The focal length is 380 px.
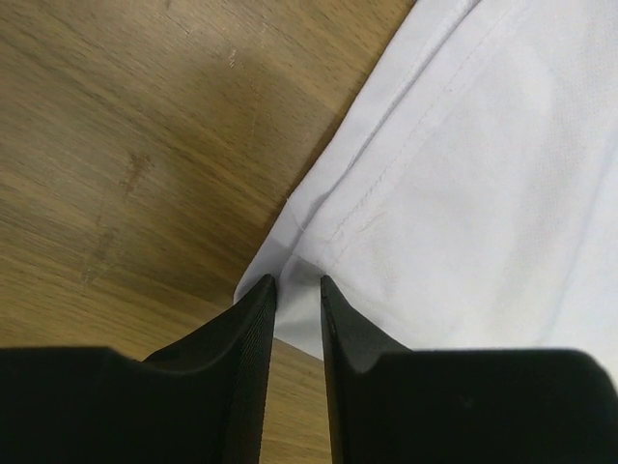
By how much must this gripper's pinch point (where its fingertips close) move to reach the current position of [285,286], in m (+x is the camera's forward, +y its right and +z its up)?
(0.005, -0.004, -0.002)

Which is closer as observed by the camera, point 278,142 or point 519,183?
point 278,142

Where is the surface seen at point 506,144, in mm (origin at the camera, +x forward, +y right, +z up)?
(155, 81, 38)

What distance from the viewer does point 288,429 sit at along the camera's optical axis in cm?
18.3

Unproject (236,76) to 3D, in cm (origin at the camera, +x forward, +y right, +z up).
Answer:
(12.3, -2.5, 5.2)

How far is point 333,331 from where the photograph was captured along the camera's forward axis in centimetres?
9.2

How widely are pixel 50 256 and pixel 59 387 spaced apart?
119 millimetres

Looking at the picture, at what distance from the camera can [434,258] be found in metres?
0.167

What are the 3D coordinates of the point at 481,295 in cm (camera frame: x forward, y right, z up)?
(18.1, 8.2, -2.8)

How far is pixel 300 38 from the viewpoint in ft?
0.405

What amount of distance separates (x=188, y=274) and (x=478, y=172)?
12.4 centimetres

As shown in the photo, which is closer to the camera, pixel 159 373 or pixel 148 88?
pixel 159 373

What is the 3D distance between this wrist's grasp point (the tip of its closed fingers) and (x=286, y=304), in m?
0.013

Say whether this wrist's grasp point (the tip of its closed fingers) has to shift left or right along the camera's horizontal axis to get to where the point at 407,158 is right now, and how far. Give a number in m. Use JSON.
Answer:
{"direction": "right", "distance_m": 0.044}

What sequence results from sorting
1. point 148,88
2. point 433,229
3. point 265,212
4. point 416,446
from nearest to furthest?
point 416,446, point 148,88, point 265,212, point 433,229

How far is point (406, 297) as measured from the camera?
6.74 inches

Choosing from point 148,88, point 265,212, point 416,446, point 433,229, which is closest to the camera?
point 416,446

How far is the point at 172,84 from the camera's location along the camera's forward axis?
0.119 meters

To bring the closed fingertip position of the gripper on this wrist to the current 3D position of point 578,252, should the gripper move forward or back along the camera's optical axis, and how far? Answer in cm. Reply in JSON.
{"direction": "forward", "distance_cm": 3.8}

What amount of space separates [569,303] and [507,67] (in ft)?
0.424

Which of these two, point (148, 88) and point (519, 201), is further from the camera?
point (519, 201)

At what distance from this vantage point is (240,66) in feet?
0.401

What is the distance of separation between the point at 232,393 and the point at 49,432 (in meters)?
0.050

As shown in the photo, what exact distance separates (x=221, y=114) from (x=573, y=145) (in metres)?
0.149

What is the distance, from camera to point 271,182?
0.138 metres

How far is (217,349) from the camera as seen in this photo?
78mm

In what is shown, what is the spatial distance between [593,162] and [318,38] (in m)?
0.137
